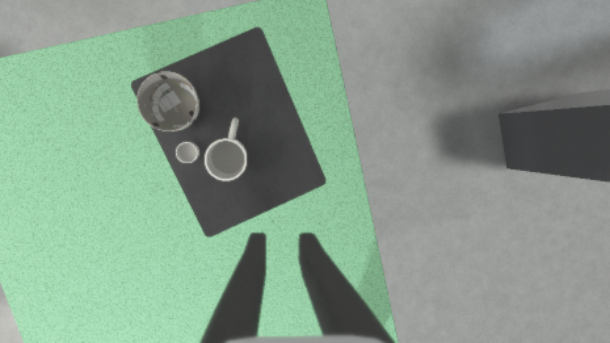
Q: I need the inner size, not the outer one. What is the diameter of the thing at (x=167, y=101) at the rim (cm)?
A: Approx. 9 centimeters.
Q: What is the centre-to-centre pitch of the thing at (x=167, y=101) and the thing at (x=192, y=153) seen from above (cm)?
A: Approx. 8 centimeters.
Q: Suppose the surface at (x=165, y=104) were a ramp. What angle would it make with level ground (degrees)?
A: Approx. 2°.
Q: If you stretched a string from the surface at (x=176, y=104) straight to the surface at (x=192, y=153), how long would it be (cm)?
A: Approx. 9 centimeters.
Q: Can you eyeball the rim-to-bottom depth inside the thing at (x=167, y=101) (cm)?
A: Approx. 7 centimeters.
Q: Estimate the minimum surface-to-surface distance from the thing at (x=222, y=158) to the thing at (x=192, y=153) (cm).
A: Approx. 2 centimeters.
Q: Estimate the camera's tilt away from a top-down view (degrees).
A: Approx. 13°.
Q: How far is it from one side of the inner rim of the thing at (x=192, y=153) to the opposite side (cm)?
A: Approx. 3 centimeters.
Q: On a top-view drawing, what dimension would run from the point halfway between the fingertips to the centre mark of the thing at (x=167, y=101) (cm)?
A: Approx. 18 centimeters.
